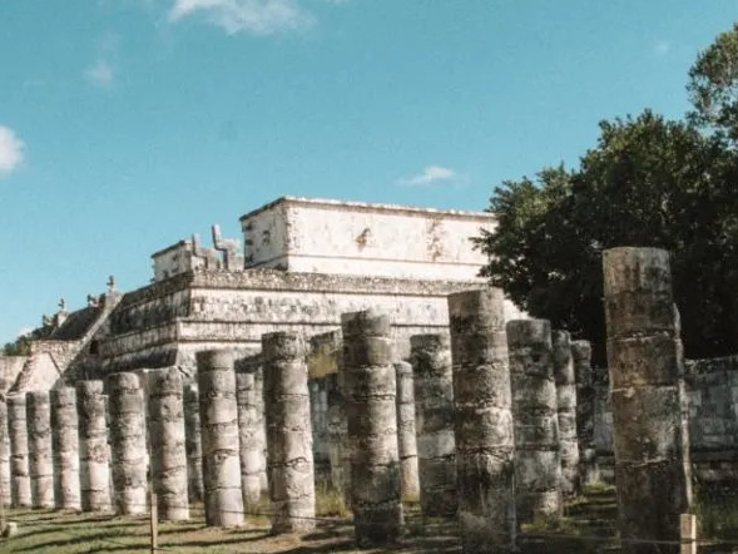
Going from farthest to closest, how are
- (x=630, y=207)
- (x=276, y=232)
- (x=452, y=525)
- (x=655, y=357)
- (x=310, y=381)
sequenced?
(x=276, y=232), (x=630, y=207), (x=310, y=381), (x=452, y=525), (x=655, y=357)

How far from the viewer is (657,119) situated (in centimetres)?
3224

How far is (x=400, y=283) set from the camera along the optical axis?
36.1 m

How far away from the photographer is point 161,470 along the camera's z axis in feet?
62.5

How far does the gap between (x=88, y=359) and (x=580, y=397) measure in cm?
2012

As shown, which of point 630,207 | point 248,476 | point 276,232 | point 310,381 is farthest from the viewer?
point 276,232

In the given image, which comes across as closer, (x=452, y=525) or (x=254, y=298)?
(x=452, y=525)

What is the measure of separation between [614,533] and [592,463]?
908 cm

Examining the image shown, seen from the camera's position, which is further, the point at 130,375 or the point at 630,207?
the point at 630,207

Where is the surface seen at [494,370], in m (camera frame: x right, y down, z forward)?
(1.38, 1.03, 12.36)

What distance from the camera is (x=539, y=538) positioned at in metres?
12.5

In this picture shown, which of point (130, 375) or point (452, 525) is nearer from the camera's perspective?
point (452, 525)

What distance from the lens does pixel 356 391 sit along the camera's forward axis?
14.2 metres

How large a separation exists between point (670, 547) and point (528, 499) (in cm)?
481

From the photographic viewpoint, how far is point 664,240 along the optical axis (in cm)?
2926

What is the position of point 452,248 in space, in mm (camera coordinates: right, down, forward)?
(3649, -1213, 49022)

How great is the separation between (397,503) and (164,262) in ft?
133

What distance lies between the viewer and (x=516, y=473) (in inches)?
565

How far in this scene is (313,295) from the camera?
34.0 meters

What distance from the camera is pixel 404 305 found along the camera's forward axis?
36.0 metres

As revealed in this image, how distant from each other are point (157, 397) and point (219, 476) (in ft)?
8.11

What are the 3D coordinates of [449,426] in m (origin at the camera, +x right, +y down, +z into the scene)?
(1.16, 2.16, 16.17)

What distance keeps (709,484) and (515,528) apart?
23.8 ft
